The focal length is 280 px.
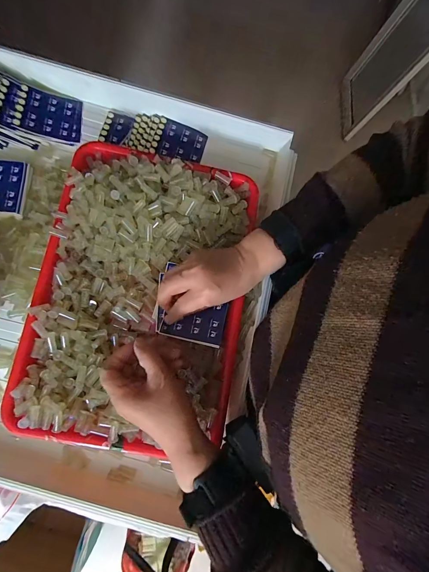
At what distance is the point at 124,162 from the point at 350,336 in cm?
35.9

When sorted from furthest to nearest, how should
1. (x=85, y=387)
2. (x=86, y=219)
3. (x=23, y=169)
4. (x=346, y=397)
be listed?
(x=23, y=169)
(x=86, y=219)
(x=85, y=387)
(x=346, y=397)

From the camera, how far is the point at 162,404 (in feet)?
0.884

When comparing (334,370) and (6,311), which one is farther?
(6,311)

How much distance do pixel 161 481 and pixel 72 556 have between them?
3.048 ft

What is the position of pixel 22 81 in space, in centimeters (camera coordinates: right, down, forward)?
(-30.8, -32.6, 45.3)

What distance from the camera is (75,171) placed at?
1.235ft

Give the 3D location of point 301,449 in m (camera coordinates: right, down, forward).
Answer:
(0.057, 0.107, 0.181)

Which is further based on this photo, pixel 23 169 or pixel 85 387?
pixel 23 169

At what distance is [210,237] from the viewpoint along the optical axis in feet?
1.310

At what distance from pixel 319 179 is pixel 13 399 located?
1.423 ft

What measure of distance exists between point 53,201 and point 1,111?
16.4cm

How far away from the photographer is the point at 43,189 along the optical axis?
0.396 meters

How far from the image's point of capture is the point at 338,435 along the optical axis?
167mm

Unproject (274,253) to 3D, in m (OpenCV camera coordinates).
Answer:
(0.070, -0.037, 0.338)

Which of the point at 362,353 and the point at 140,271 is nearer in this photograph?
the point at 362,353

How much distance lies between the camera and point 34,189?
401 millimetres

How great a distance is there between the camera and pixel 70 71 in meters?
0.435

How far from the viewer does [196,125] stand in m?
0.474

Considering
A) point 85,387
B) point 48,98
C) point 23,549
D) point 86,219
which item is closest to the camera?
point 85,387

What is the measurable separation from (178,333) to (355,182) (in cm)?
26.7

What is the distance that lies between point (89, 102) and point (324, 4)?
1235 mm

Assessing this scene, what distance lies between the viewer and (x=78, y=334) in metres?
0.339
